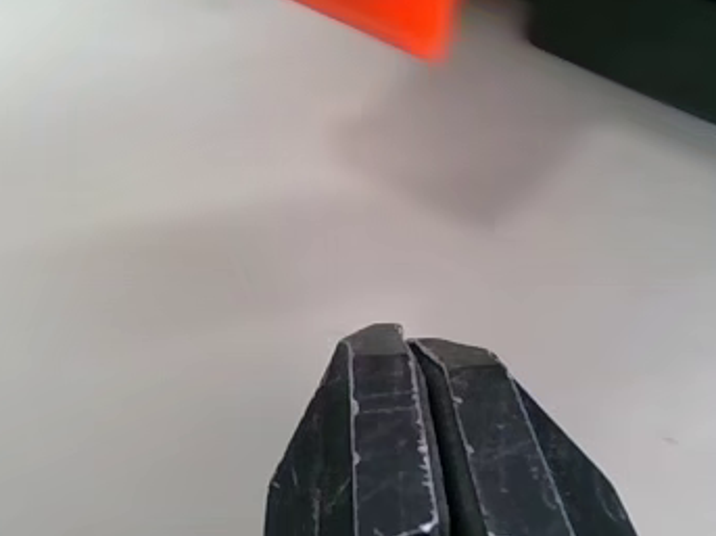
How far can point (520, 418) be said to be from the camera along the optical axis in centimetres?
7.3

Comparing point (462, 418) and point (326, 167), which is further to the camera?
point (326, 167)

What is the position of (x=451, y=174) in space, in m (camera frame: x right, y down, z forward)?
(0.014, -0.014, 0.127)

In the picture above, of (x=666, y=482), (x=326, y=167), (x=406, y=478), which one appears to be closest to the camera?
(x=406, y=478)

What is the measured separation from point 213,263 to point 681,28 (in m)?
0.074

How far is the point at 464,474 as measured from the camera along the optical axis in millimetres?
67

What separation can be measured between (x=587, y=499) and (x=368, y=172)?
2.84 inches

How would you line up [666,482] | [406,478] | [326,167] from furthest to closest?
[326,167], [666,482], [406,478]

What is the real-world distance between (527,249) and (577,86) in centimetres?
3.2

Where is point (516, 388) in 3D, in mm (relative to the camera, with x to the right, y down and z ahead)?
(15, 11, 78)

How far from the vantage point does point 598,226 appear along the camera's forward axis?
123mm

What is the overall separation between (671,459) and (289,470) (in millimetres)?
58

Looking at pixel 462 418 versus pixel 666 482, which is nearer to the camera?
pixel 462 418

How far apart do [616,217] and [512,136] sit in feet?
0.067

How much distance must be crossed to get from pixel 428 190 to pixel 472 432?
6.1 centimetres

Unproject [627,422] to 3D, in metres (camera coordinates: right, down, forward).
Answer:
(0.035, 0.020, 0.107)

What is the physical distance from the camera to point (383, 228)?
12.3 centimetres

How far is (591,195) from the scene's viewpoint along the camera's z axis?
0.411 feet

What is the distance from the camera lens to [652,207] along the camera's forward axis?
12.5cm

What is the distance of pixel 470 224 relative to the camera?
0.123m

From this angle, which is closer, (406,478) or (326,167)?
(406,478)

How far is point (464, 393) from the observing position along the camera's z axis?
0.076 m

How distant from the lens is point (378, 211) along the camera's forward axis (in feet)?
0.409
